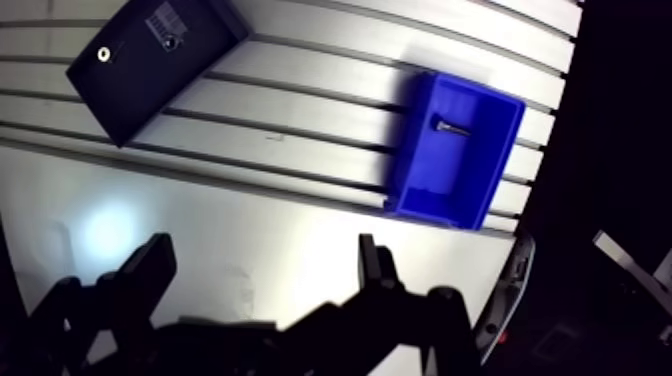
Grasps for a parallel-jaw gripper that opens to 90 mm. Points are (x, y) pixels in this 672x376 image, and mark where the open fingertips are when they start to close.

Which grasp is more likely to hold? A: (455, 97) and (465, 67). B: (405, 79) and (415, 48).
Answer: A

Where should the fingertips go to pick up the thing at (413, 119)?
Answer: [[389, 138], [429, 152]]

